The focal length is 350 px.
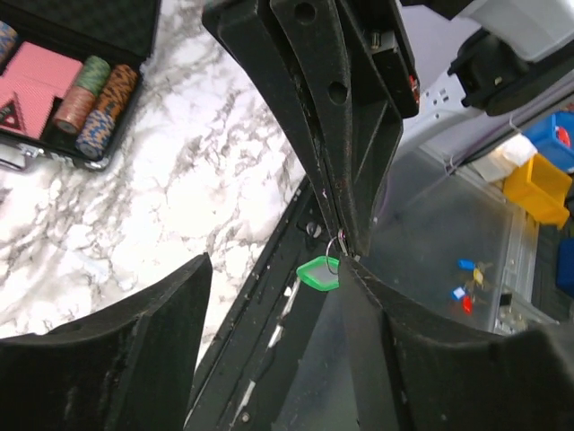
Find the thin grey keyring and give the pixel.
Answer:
(333,249)

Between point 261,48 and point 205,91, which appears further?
point 205,91

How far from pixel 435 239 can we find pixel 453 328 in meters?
0.77

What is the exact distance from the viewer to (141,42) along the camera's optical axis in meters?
0.60

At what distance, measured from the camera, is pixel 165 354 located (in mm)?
95

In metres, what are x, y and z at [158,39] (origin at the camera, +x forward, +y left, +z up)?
(0.703, 0.265, 0.365)

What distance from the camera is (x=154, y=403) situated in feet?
0.29

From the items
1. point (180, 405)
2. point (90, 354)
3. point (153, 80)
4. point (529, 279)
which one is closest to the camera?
point (90, 354)

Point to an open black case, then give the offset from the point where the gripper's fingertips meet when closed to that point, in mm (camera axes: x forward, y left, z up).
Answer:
(63, 81), offset (429, 370, 249)

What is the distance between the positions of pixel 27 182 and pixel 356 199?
56.4 centimetres

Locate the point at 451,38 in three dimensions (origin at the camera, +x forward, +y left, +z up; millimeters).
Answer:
(637, -297, 333)

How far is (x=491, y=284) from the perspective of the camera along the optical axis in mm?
795

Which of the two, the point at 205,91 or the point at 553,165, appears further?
the point at 553,165

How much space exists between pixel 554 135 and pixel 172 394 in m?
1.10

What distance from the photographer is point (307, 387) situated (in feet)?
1.89

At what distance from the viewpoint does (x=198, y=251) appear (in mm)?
589

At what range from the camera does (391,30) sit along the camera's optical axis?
16.0cm

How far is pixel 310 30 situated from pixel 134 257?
50.5 centimetres

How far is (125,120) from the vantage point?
592mm
